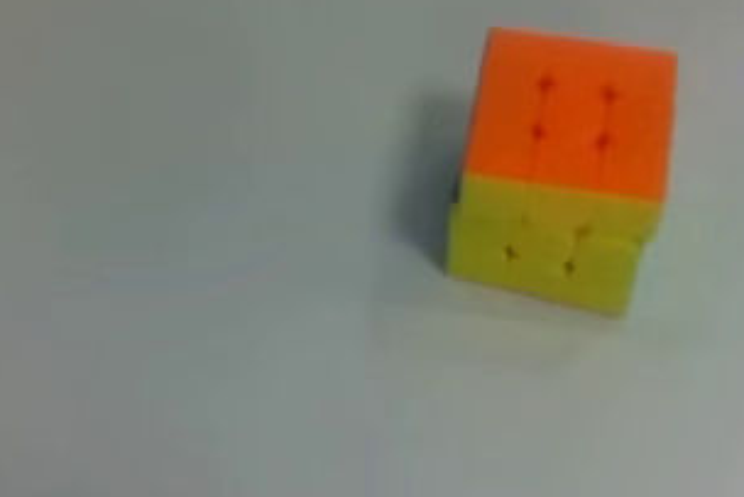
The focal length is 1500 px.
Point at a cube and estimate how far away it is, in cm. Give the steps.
Location: (564, 189)
Edge pixels: (540, 294), (591, 42)
Size in pixels = sqrt((591 - 540)^2 + (294 - 42)^2) = 257 px
Physical size ≈ 7.1 cm
Depth = focal length * physical size / size in pixels = 1500 * 7.1 / 257 = 41.4 cm
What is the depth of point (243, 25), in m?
0.48
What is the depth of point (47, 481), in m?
0.40
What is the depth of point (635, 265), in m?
0.40
